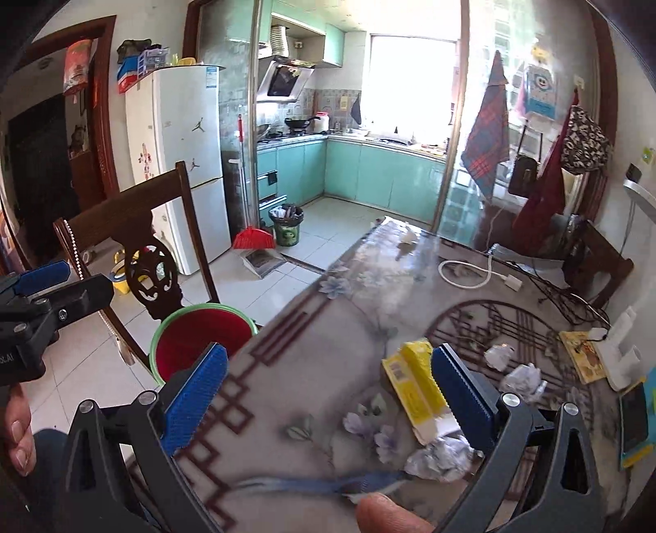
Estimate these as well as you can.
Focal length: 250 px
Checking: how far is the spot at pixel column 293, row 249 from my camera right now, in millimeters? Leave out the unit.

2000

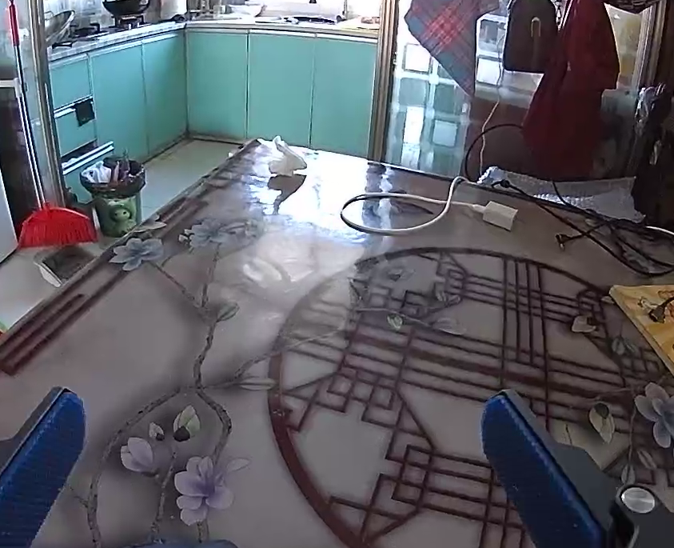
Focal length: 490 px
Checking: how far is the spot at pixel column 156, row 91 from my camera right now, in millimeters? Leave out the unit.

2526

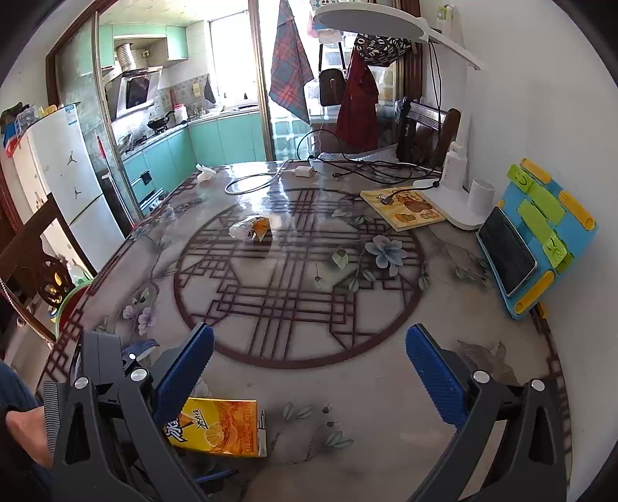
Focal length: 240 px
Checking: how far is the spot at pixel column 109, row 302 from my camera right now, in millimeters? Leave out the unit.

321

